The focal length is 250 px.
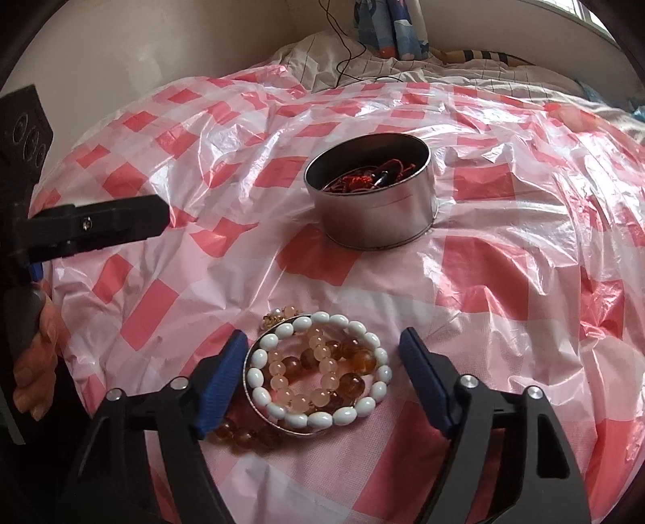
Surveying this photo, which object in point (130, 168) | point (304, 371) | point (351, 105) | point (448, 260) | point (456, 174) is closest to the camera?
point (304, 371)

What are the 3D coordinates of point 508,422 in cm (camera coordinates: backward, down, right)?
(-5.5, 5.2, 6.3)

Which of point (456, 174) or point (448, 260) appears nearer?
point (448, 260)

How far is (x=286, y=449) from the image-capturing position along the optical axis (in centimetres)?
8.8

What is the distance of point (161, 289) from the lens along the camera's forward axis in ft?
0.53

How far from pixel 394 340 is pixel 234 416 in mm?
87

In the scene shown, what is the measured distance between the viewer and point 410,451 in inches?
2.93

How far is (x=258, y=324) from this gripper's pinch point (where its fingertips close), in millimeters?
39

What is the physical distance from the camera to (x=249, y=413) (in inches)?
3.92

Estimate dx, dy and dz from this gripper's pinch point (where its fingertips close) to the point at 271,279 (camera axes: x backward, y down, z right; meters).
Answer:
(-0.033, -0.031, -0.036)

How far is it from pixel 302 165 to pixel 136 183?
22.8 cm

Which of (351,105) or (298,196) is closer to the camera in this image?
(298,196)

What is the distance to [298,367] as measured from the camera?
0.374 feet

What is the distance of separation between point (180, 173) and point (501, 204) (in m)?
0.38

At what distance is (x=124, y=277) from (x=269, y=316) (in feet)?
0.61

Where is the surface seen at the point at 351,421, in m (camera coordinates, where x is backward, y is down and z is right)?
(-0.087, 0.061, 0.011)

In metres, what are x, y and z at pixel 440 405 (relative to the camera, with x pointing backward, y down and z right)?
(-0.065, 0.044, 0.038)

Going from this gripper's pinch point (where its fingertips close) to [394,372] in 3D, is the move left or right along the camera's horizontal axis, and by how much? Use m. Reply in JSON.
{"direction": "right", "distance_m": 0.032}

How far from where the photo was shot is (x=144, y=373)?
0.12 meters

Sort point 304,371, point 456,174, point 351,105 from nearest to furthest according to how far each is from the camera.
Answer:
point 304,371, point 456,174, point 351,105

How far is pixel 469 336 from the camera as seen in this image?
0.10 meters

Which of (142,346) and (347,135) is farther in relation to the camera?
(347,135)

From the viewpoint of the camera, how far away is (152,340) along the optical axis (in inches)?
5.17

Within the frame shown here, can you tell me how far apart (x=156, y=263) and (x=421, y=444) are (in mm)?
244

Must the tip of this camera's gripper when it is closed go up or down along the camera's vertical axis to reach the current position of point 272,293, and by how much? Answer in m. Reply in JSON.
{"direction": "up", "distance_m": 0.022}

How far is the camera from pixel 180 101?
329 mm

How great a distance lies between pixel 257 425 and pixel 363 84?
734mm
